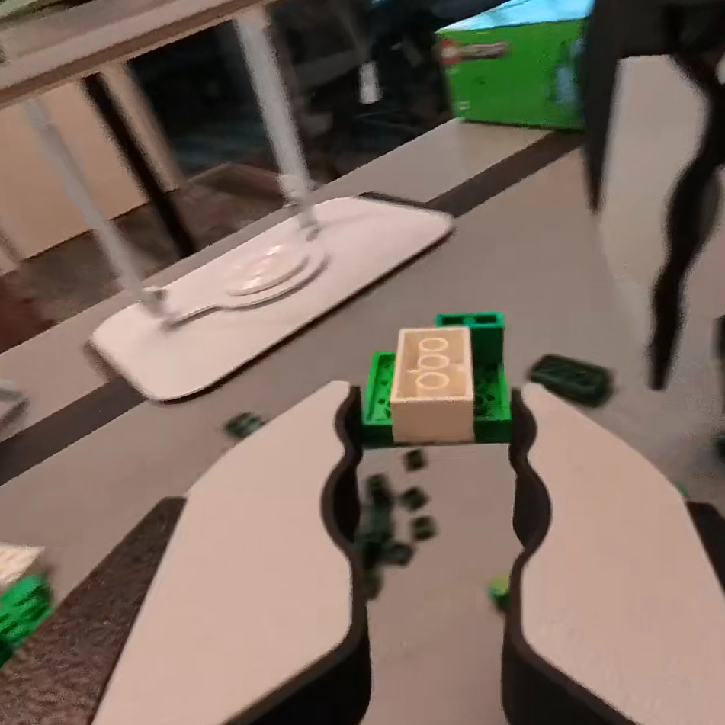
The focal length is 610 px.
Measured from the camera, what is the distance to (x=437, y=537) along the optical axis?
20.8 cm

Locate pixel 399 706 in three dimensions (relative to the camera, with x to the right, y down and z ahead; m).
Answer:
(0.012, 0.099, 0.163)

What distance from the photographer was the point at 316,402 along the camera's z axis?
4.67 inches

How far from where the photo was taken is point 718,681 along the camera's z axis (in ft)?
0.195

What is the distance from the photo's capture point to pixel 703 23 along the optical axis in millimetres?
151

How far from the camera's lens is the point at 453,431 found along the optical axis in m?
0.118

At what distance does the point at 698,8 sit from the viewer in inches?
5.94

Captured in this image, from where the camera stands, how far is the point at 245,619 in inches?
2.88

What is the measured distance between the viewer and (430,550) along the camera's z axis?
205mm

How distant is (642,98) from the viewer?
16.5 cm
